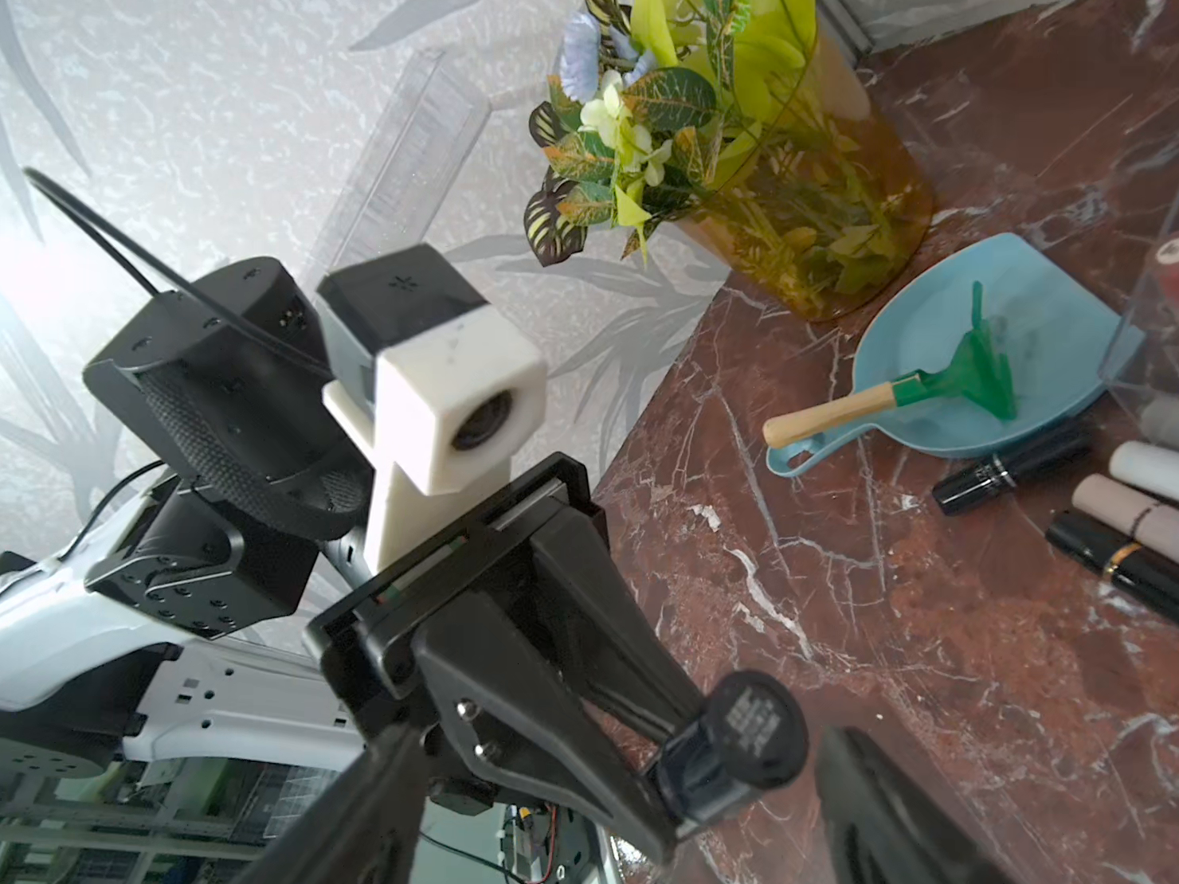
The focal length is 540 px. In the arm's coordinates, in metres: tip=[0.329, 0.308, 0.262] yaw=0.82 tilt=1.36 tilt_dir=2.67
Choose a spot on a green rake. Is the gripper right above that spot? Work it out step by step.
Green rake: at (971, 365)
Going straight down, the gripper lands at: (714, 773)
Error right in the picture: about 0.049 m
Error up in the picture: about 0.240 m
Picture right, in the arm's axes = (cos(yaw), sin(yaw)) = (cos(0.82), sin(0.82)) = (0.682, 0.731)
Picture up, in the arm's axes = (-sin(yaw), cos(yaw)) = (-0.731, 0.682)
Move = error right * picture right + error up * picture up = 0.049 * (0.682, 0.731) + 0.240 * (-0.731, 0.682) = (-0.142, 0.199) m
Target = tip + move = (0.329, 0.308) + (-0.142, 0.199) = (0.187, 0.507) m
Length of the move = sqrt((-0.142)^2 + 0.199^2) = 0.244 m
Lined up (within 0.02 m)? 0.244 >= 0.02, so no
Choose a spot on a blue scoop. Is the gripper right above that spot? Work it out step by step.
Blue scoop: at (1029, 316)
Going straight down, the gripper lands at: (714, 773)
Error right in the picture: about 0.087 m
Error up in the picture: about 0.253 m
Picture right, in the arm's axes = (cos(yaw), sin(yaw)) = (cos(0.82), sin(0.82)) = (0.682, 0.731)
Picture up, in the arm's axes = (-sin(yaw), cos(yaw)) = (-0.731, 0.682)
Move = error right * picture right + error up * picture up = 0.087 * (0.682, 0.731) + 0.253 * (-0.731, 0.682) = (-0.126, 0.236) m
Target = tip + move = (0.329, 0.308) + (-0.126, 0.236) = (0.203, 0.544) m
Length of the move = sqrt((-0.126)^2 + 0.236^2) = 0.268 m
Lined up (within 0.02 m)? 0.268 >= 0.02, so no
